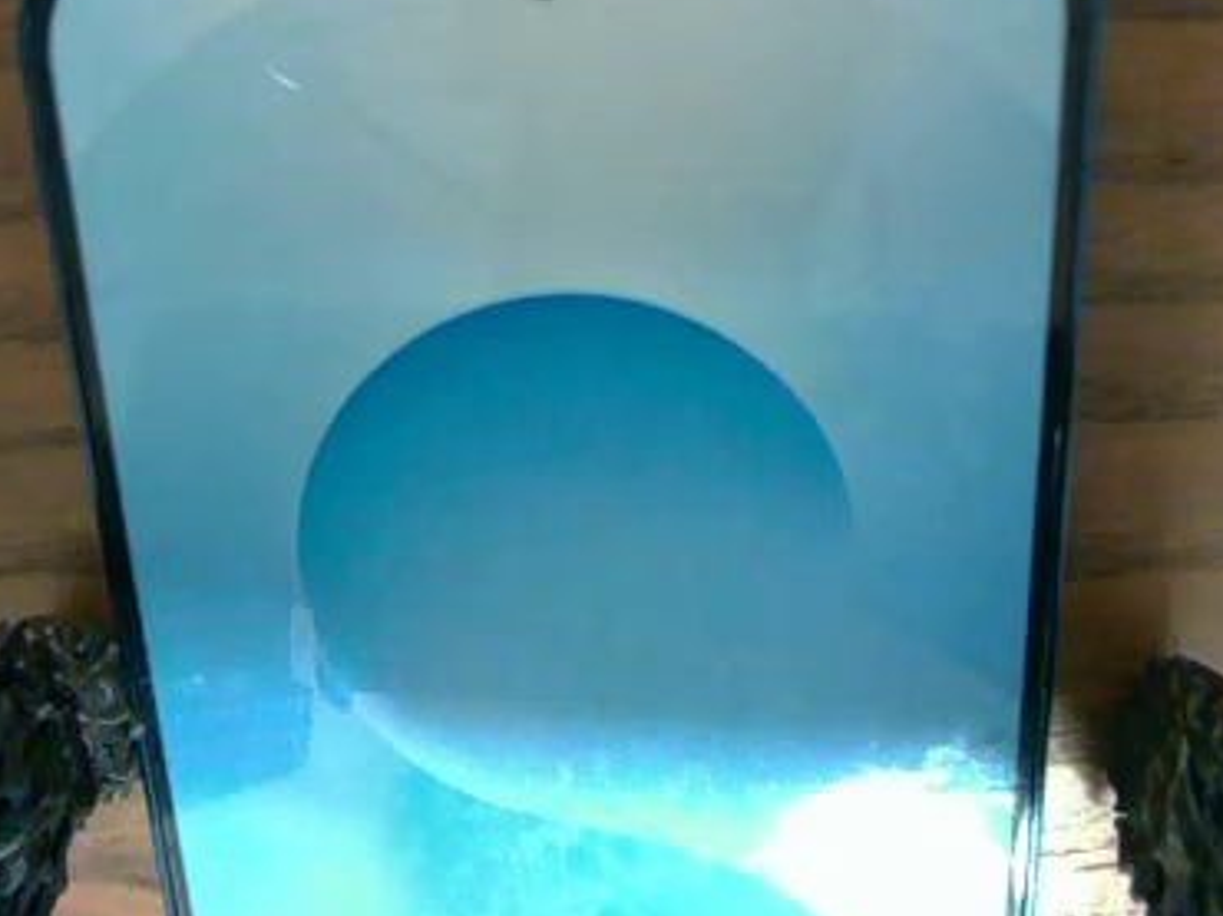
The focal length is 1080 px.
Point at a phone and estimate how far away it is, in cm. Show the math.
Position in the image: (563, 183)
Edges: (84, 400), (1069, 400)
Span in pixels = 1069 - 84 = 985 px
Actual span ≈ 7.7 cm
Distance from the camera = focal length * actual span / span in pixels = 1080 * 7.7 / 985 = 8.4 cm
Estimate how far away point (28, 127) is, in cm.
8.4
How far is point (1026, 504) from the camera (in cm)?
8.5
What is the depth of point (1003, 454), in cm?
8.4
